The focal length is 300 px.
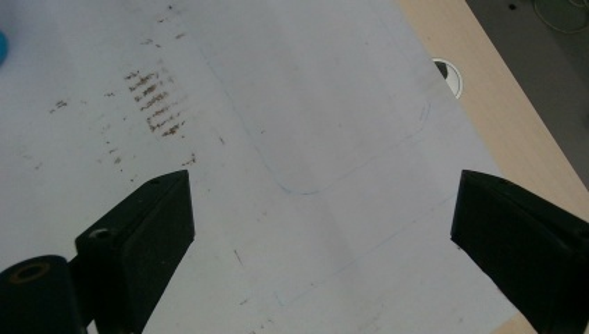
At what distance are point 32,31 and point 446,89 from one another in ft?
1.344

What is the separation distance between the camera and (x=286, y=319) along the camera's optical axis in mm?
271

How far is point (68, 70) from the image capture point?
11.07 inches

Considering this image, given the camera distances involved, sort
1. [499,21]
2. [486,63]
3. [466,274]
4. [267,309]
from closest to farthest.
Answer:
[267,309], [466,274], [486,63], [499,21]

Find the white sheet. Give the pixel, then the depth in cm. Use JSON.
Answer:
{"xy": [313, 139], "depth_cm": 29.4}

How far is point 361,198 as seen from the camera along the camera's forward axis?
291mm

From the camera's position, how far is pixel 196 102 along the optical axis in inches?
11.32

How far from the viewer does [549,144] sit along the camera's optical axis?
13.34 inches

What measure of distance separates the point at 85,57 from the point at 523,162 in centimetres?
46.5

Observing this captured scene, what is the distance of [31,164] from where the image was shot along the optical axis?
26.8 cm

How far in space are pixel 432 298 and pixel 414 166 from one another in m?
0.127

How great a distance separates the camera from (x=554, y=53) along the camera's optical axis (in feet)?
3.656

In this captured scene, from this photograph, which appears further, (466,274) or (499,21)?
(499,21)

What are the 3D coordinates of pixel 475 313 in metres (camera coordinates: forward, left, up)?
(0.287, -0.174, -0.141)

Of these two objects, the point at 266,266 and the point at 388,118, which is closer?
the point at 266,266

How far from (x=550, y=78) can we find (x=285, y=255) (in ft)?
4.333

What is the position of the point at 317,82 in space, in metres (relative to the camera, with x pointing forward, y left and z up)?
(0.301, -0.023, 0.083)

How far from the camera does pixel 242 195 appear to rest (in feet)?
0.921
